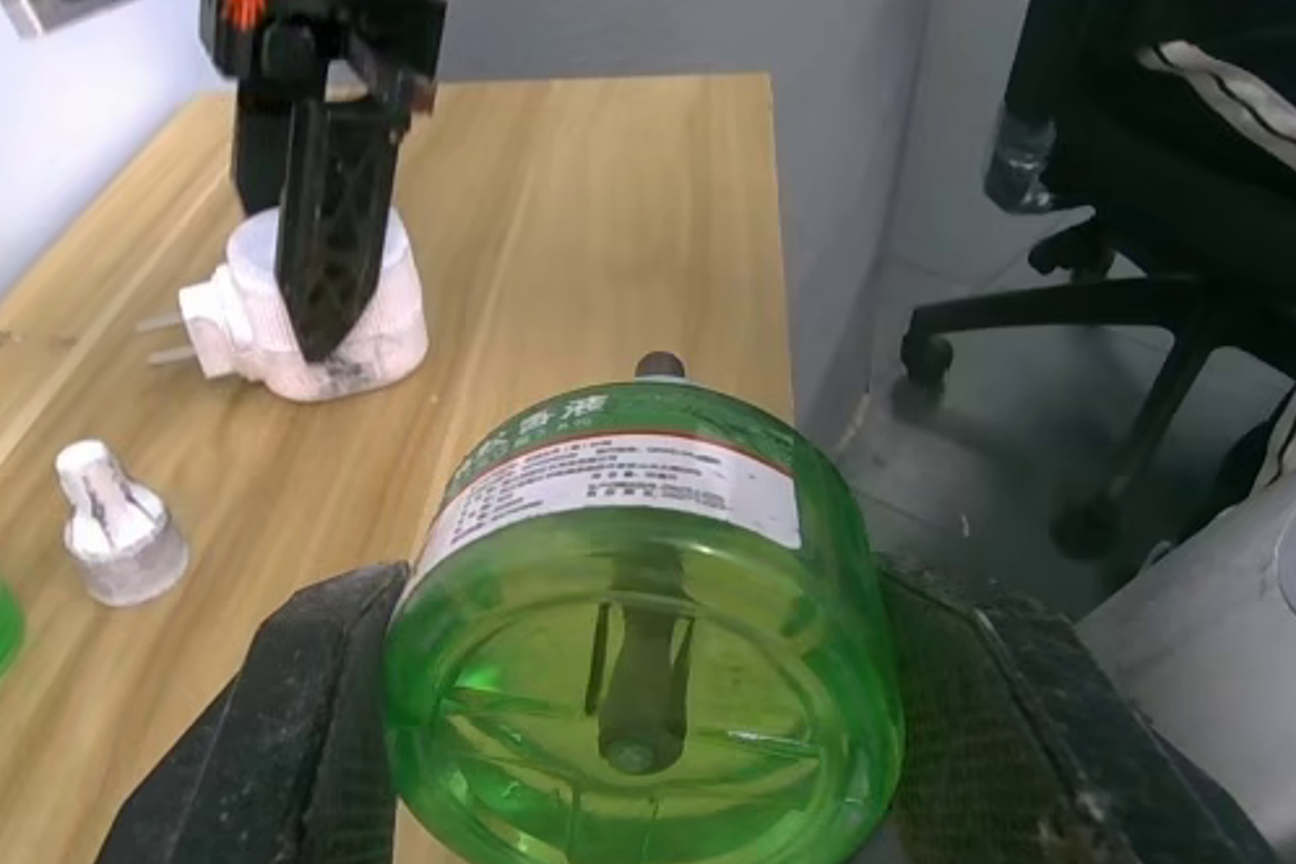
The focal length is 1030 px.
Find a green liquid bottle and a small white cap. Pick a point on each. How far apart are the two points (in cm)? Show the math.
Green liquid bottle: pixel (644, 714), depth ≈ 8.6 cm
Small white cap: pixel (123, 542), depth ≈ 25.4 cm
Difference across the image ≈ 11.0 cm
Depth difference = 25.4 - 8.6 = 16.8 cm
Distance = √(difference across the image² + depth difference²) = √(11.0² + 16.8²) = 20.1 cm
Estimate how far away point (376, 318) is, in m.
0.301
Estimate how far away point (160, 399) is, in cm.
33.2
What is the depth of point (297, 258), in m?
0.274
